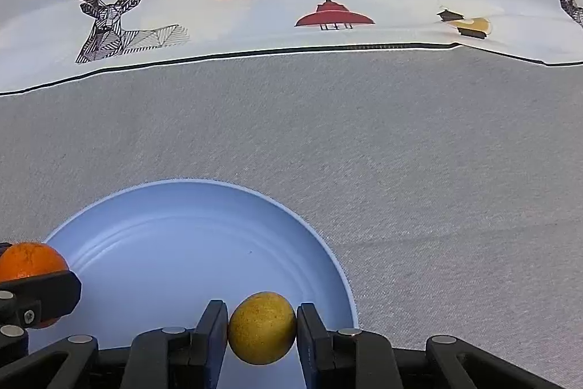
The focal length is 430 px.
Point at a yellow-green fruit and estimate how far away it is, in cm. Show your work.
Position in the image: (261, 325)
Edge pixels: (262, 292), (262, 364)
Apparent span = 364 - 292 = 72 px
Physical span ≈ 2.4 cm
Depth = focal length · physical span / apparent span = 430 · 2.4 / 72 = 14.3 cm
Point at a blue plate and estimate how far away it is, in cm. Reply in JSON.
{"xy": [153, 251], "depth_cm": 26.1}
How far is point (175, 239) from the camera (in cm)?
26.4
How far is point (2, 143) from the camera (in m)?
0.339
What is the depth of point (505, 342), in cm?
21.1
